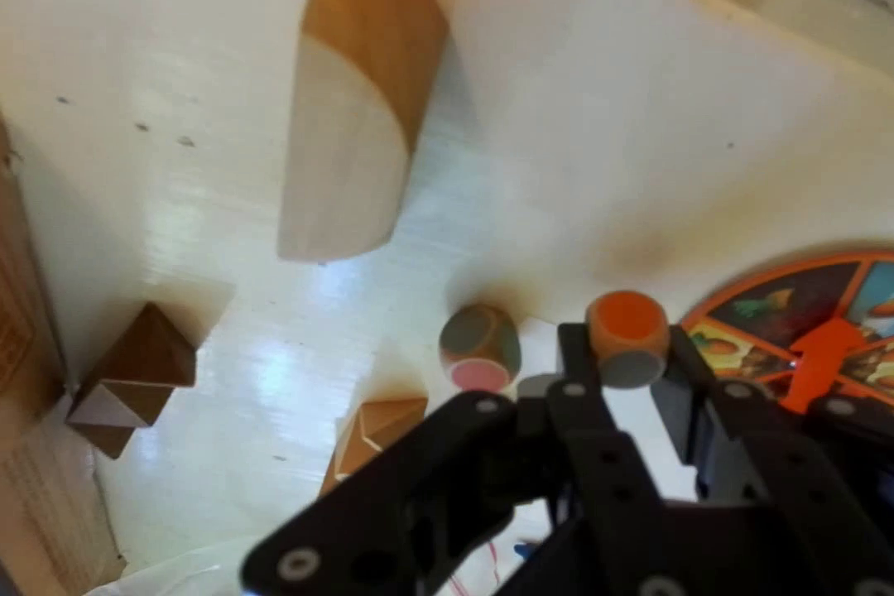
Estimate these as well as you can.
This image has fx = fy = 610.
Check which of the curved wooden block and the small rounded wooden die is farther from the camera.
small rounded wooden die
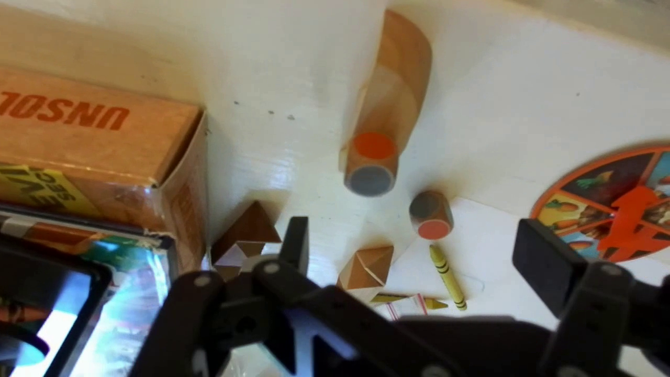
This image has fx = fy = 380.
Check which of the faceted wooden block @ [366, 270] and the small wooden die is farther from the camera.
faceted wooden block
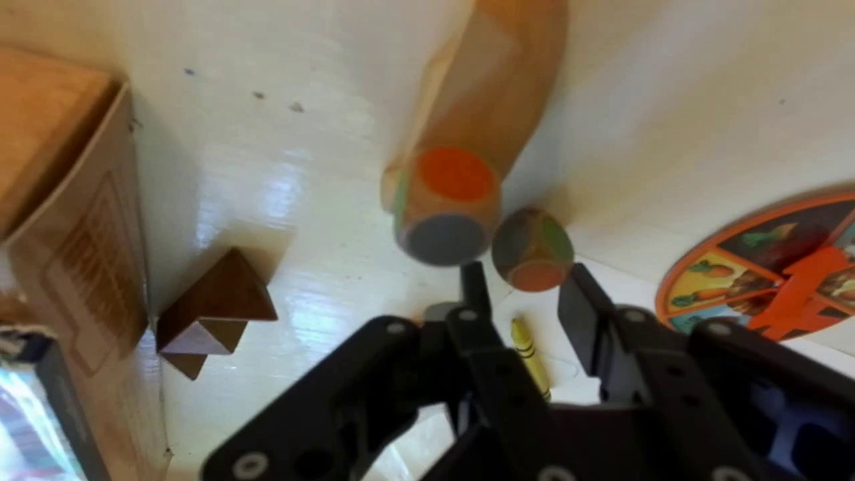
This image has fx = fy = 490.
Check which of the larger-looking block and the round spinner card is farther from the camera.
round spinner card
